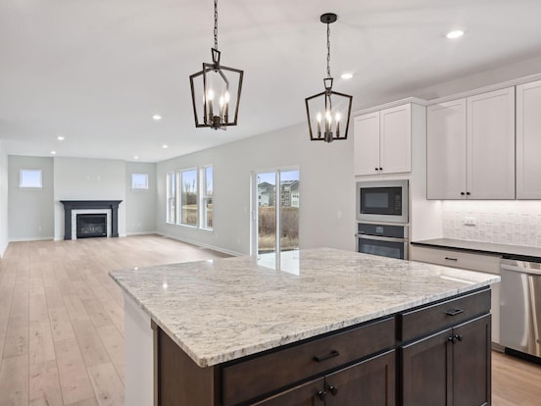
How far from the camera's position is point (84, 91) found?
4414 mm

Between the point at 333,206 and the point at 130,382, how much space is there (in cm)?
395

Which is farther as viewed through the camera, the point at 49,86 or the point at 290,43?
the point at 49,86

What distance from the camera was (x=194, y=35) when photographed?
2.88m

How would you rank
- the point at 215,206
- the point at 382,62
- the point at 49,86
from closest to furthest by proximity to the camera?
the point at 382,62, the point at 49,86, the point at 215,206

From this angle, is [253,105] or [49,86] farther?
[253,105]

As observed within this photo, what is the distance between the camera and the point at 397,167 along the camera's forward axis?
3941 mm

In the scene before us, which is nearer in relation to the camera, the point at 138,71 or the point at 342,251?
the point at 342,251

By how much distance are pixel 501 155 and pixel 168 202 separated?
1064cm

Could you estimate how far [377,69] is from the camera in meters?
3.60

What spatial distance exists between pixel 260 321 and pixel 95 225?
39.9ft

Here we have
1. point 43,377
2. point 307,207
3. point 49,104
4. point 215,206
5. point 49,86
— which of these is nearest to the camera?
point 43,377

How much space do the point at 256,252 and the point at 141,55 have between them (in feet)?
16.2

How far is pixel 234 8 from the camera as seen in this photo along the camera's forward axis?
2.43 meters

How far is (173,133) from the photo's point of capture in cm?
725

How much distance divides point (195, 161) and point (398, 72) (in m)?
7.21

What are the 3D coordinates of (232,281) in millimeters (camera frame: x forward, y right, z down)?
(1970, -203, 427)

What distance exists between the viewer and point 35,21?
2.66 meters

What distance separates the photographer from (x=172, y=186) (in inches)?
470

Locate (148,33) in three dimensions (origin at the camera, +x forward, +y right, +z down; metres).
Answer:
(2.86, -0.95, -1.32)

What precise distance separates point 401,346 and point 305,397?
563mm

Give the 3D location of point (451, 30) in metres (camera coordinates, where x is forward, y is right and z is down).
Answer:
(2.73, 1.39, -1.32)

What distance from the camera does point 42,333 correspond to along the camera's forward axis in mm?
3759
